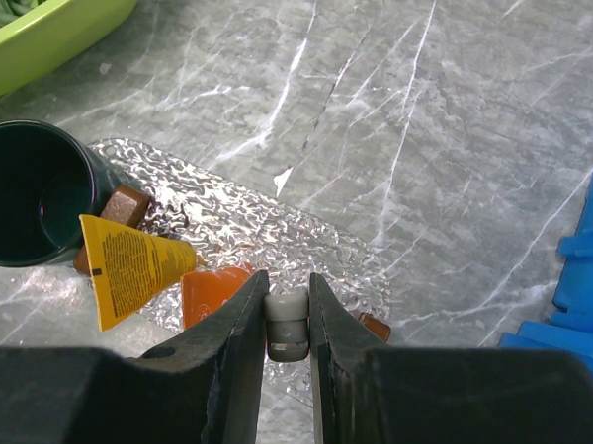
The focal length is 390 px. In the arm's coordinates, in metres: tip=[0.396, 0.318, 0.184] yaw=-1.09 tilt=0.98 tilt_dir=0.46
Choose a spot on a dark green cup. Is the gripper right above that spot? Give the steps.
Dark green cup: pixel (41, 180)
Going straight down, the gripper lands at: (287, 282)
Gap right in the picture: about -0.188 m
Gap up in the picture: about 0.074 m
Picture right, in the arm's axes = (cos(yaw), sin(yaw)) = (cos(-1.09), sin(-1.09)) = (0.462, -0.887)
Picture up, in the arm's axes = (-sin(yaw), cos(yaw)) = (0.887, 0.462)
Move = gap right * picture right + gap up * picture up = -0.188 * (0.462, -0.887) + 0.074 * (0.887, 0.462) = (-0.021, 0.201) m
Target = tip + move = (0.396, 0.318) + (-0.021, 0.201) = (0.375, 0.519) m
Distance to move = sqrt((-0.021)^2 + 0.201^2) = 0.202 m
Lined up (within 0.02 m)? 0.202 >= 0.02, so no
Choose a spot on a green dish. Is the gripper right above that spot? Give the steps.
Green dish: pixel (47, 37)
Going straight down, the gripper lands at: (287, 282)
Gap right in the picture: about -0.168 m
Gap up in the picture: about 0.167 m
Picture right, in the arm's axes = (cos(yaw), sin(yaw)) = (cos(-1.09), sin(-1.09)) = (0.462, -0.887)
Picture up, in the arm's axes = (-sin(yaw), cos(yaw)) = (0.887, 0.462)
Move = gap right * picture right + gap up * picture up = -0.168 * (0.462, -0.887) + 0.167 * (0.887, 0.462) = (0.071, 0.226) m
Target = tip + move = (0.396, 0.318) + (0.071, 0.226) = (0.467, 0.544) m
Distance to move = sqrt(0.071^2 + 0.226^2) = 0.237 m
Lined up (within 0.02 m)? 0.237 >= 0.02, so no
